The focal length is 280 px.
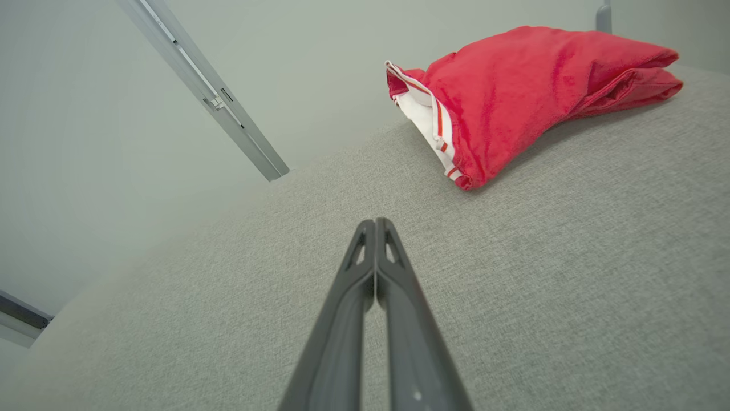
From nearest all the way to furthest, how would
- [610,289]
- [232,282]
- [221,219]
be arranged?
[610,289], [232,282], [221,219]

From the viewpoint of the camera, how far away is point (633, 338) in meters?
0.125

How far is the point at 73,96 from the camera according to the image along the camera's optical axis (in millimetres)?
606

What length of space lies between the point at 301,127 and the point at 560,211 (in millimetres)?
664

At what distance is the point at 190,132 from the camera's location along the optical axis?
27.49 inches

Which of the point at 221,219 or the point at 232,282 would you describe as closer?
the point at 232,282

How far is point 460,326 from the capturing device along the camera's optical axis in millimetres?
164

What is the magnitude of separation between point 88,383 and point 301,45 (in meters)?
0.678

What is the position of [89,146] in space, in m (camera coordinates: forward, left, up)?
(0.671, 0.690, 0.143)

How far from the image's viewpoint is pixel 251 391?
196 millimetres

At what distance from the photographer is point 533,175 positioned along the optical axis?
0.215 meters

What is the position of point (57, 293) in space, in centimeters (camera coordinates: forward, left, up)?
(93.1, 109.0, -31.3)

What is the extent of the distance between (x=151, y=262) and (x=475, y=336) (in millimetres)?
547

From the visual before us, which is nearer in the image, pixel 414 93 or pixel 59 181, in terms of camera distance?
pixel 414 93

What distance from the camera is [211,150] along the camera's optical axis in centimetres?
73.5

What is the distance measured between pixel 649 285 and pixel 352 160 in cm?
29.7

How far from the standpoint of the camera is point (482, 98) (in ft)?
0.773

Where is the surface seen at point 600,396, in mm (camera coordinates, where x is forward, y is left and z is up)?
(118, -103, -84)

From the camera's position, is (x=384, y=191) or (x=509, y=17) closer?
(x=384, y=191)

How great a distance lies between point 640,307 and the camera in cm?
13.1

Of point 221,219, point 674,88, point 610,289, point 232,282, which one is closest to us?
point 610,289

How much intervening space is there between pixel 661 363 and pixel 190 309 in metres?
0.368

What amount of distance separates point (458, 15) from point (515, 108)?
1.863 feet
